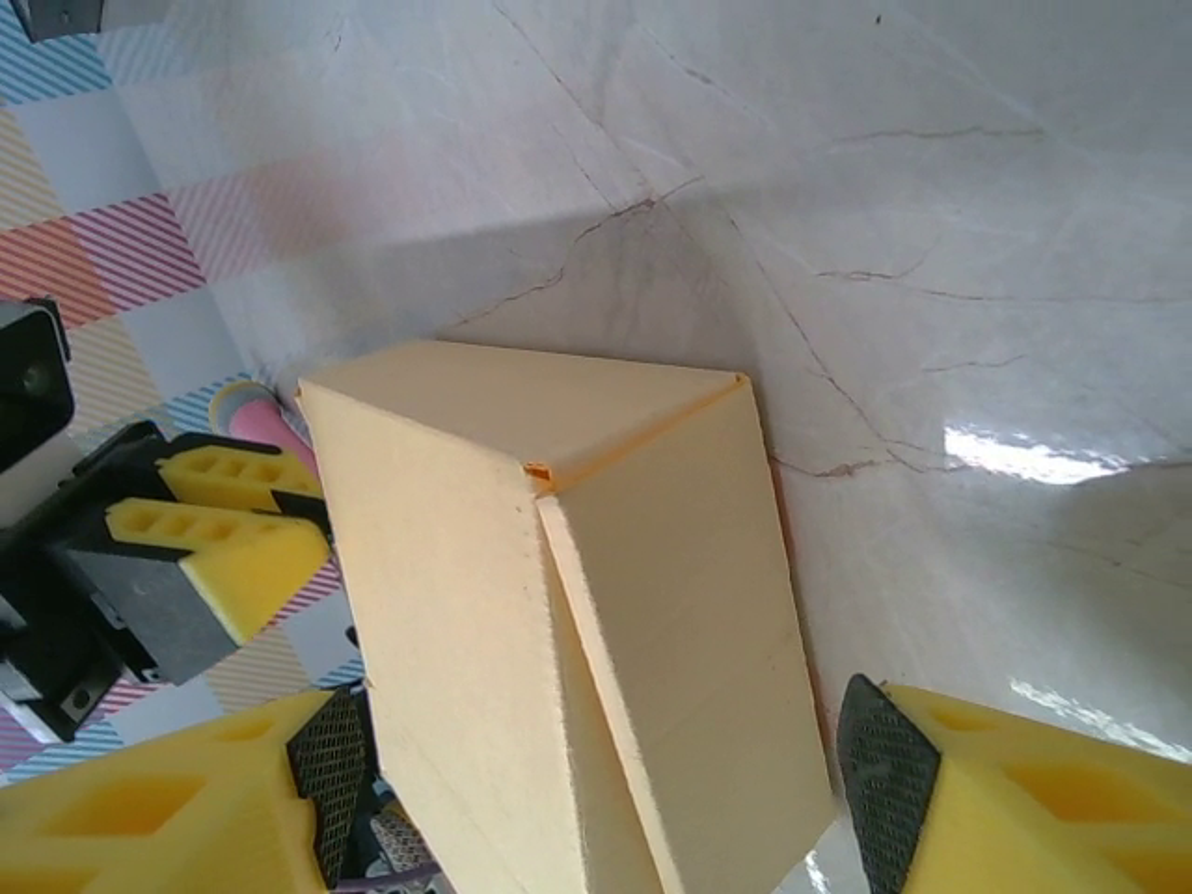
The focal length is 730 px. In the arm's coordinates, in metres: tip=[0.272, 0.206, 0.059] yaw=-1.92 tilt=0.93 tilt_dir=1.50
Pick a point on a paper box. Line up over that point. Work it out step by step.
Paper box: pixel (652, 617)
Where the gripper would land: (855, 539)
Gap right in the image ≈ -0.012 m
Gap up in the image ≈ -0.005 m
Image right, in the arm's axes = (cos(yaw), sin(yaw)) = (cos(-1.92), sin(-1.92)) = (-0.342, -0.940)
Image up, in the arm's axes = (-sin(yaw), cos(yaw)) = (0.940, -0.342)
Move = gap right × image right + gap up × image up = -0.012 × (-0.342, -0.940) + (-0.005) × (0.940, -0.342) = (-0.001, 0.013) m
Goal = tip + move = (0.272, 0.206) + (-0.001, 0.013) = (0.271, 0.219) m
Distance to move = √((-0.001)² + 0.013²) = 0.013 m
Lined up to begin with (within 0.02 m)? 0.013 < 0.02, so yes
